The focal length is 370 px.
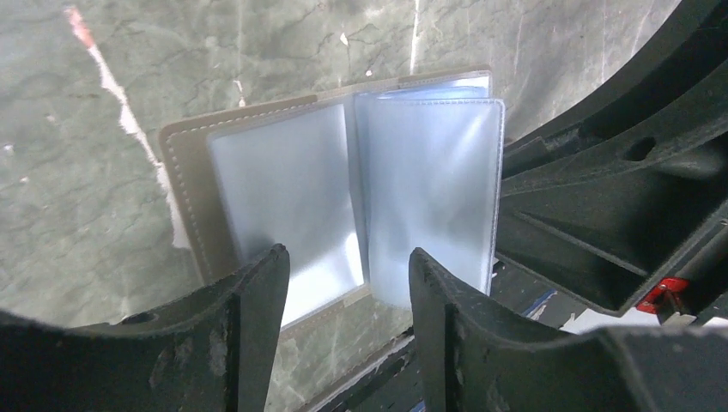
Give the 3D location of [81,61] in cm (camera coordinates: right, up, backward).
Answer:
(-8.3, 4.3, -10.8)

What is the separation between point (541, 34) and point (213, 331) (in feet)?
0.76

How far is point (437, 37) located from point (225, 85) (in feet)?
0.34

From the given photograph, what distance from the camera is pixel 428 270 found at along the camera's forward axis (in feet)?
0.37

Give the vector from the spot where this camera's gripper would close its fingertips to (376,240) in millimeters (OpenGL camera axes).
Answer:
(12, 2, -26)

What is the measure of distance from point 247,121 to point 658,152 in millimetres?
131

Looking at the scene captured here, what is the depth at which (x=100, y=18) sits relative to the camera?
0.11 m

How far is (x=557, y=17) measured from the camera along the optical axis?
0.22m

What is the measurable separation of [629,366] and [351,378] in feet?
0.65

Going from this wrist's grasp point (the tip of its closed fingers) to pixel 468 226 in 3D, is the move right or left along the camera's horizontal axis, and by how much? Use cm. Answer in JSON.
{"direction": "right", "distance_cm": 4.8}

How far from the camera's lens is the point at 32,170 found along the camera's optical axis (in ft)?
0.35

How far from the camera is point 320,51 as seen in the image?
0.15 metres

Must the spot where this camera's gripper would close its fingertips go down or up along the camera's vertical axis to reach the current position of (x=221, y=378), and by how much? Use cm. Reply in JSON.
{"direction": "down", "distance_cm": 1.9}

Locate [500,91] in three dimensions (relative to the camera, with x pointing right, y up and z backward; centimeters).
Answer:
(7.9, 6.7, -21.0)

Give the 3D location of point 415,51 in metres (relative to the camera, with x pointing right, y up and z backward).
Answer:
(0.025, 0.072, -0.171)

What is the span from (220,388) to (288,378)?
11.6 centimetres

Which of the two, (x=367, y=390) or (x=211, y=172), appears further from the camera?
(x=367, y=390)

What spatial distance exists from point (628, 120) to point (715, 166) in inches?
1.39

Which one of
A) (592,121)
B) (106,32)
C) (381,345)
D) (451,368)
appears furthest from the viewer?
(381,345)

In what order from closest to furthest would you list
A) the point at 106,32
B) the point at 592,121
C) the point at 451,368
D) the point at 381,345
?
the point at 451,368 < the point at 106,32 < the point at 592,121 < the point at 381,345

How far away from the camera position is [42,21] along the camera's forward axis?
0.331 ft

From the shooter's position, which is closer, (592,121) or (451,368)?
(451,368)

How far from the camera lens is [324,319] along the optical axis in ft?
0.61

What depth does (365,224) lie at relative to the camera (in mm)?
182

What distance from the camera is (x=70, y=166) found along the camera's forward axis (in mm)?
113

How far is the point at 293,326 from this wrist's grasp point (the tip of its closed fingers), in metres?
0.05

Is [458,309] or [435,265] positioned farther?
[435,265]
